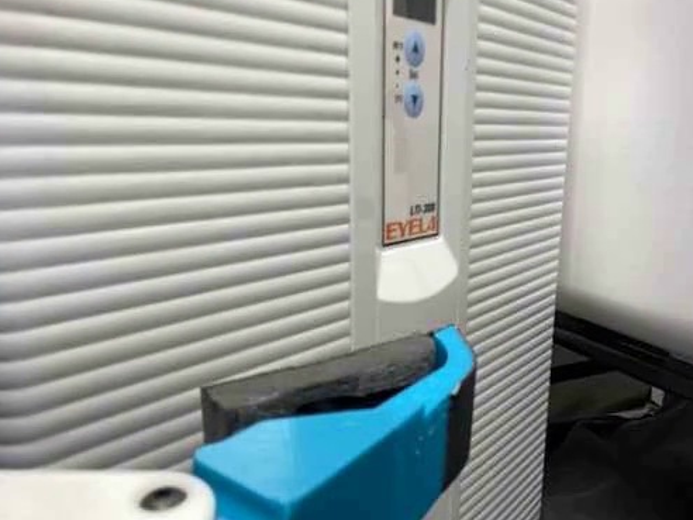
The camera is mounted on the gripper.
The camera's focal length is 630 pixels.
Prompt: What's the distance from my viewpoint to point (100, 461)?
Response: Approximately 0.17 m

Prompt: Less than 0.1 m from the camera: is that where the control panel at (414, 90) is?
Response: No

Prompt: Compare the depth of point (652, 467) and point (33, 336); which is closer to the camera?
Response: Point (33, 336)

Prompt: What's the depth to point (524, 505)?
Response: Approximately 0.38 m

Prompt: Please estimate how far the control panel at (414, 90) lies from point (652, 467).
Response: Approximately 0.41 m

